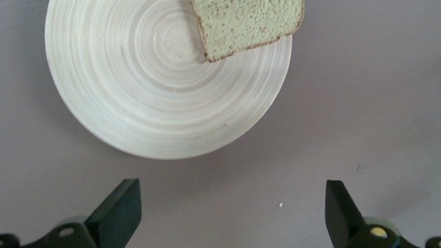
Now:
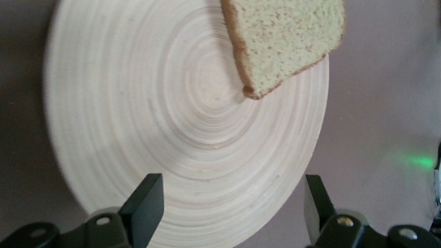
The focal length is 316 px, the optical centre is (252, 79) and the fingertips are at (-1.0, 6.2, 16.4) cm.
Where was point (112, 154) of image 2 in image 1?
[87, 74]
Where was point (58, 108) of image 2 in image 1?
[52, 42]
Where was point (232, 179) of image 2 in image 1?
[184, 115]
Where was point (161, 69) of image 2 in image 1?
[133, 29]
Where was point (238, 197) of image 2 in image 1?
[187, 129]
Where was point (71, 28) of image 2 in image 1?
out of view
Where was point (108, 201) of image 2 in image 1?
[81, 101]
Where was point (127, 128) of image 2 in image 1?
[101, 62]
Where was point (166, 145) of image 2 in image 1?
[131, 78]
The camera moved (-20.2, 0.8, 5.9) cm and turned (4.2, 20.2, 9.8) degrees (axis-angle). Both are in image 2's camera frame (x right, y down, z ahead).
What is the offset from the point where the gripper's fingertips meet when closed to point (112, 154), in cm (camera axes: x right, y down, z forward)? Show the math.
In image 1: (87, 74)
Lens distortion: small
Corrected for the turn = (87, 74) rotated by (-4.2, -20.2, -9.8) degrees = (-93, 149)
Parallax in x = -93 - 112 = -205 px
Pixels from centre = -93 - 252 = -345 px
Depth = (focal length * move right - pixels from centre * move ahead) / parallax = (316 * (-20.2) - (-345) * 5.9) / (-205) = (-6383.2 - (-2035.5)) / (-205) = -4347.7 / (-205) = 21.2 cm
Right of the camera = (x - centre x) * depth / focal length = (112 - 252) * 21.2 / 316 = -9.4 cm
Down from the camera = (y - centre y) * depth / focal length = (154 - 79) * 21.2 / 316 = 5.0 cm
Offset = (right, down, depth) - fingertips = (-9.4, 5.0, 21.2) - (-1.0, 6.2, 16.4) = (-8.4, -1.2, 4.8) cm
If I closed now, would that point be between the fingertips? no
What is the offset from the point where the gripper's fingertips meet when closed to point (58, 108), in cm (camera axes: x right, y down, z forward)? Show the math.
In image 1: (52, 42)
Lens distortion: small
Corrected for the turn = (52, 42) rotated by (-4.2, -20.2, -9.8) degrees = (-162, 116)
Parallax in x = -162 - 58 = -220 px
Pixels from centre = -162 - 252 = -414 px
Depth = (focal length * move right - pixels from centre * move ahead) / parallax = (316 * (-20.2) - (-414) * 5.9) / (-220) = (-6383.2 - (-2442.6)) / (-220) = -3940.6 / (-220) = 17.9 cm
Right of the camera = (x - centre x) * depth / focal length = (58 - 252) * 17.9 / 316 = -11.0 cm
Down from the camera = (y - centre y) * depth / focal length = (108 - 79) * 17.9 / 316 = 1.6 cm
Offset = (right, down, depth) - fingertips = (-11.0, 1.6, 17.9) - (-1.0, 6.2, 16.4) = (-10.0, -4.6, 1.5) cm
If I closed now, would that point be between the fingertips? no
